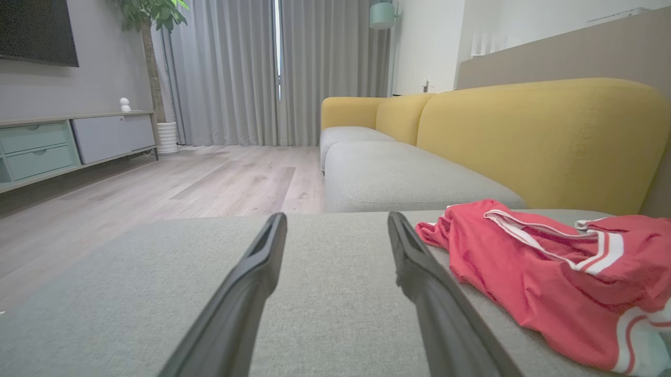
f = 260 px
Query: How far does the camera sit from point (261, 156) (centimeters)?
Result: 291.7
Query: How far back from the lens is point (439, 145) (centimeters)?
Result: 141.5
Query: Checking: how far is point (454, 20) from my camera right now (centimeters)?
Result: 179.0
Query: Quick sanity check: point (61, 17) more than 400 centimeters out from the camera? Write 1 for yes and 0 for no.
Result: 0
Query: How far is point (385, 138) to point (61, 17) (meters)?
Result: 2.636
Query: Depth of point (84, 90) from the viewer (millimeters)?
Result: 2124
